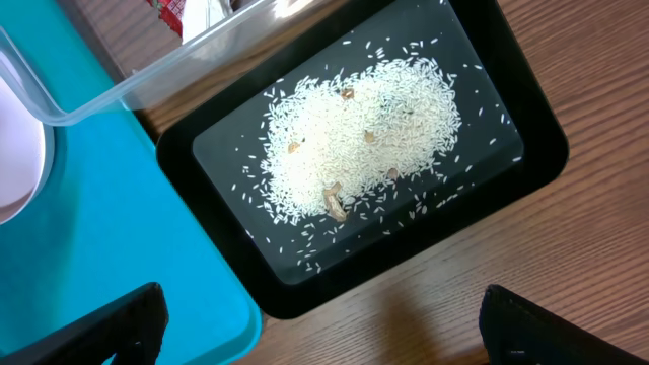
Query: Left or right of the claw is the black tray @ (206,146)?
[A] right
[B] left
Result: B
Query: How far in front of the tool tip does the black tray @ (206,146) sit along the gripper's pointing direction, ignoring sideways offset?
[A] 20.9 cm
[B] 10.9 cm
Result: A
